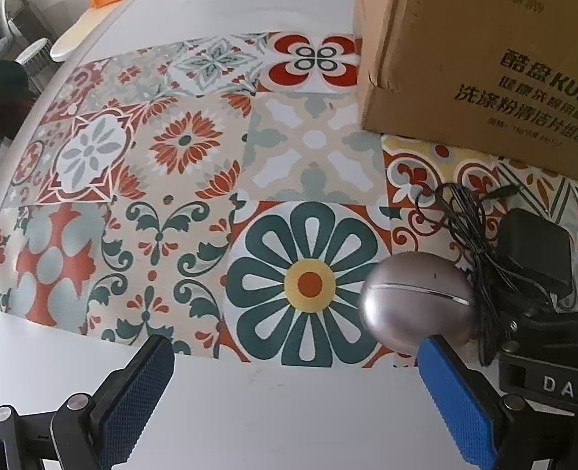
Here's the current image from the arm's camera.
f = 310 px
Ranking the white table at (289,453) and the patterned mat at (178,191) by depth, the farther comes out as the patterned mat.
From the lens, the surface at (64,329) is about 15.5 centimetres away.
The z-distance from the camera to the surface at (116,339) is 15.2 centimetres.
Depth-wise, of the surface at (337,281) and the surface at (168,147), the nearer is the surface at (337,281).
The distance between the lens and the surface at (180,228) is 17.8 centimetres.
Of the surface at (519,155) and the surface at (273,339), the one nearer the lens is the surface at (273,339).
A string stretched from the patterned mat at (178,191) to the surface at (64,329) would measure 11.9 centimetres.
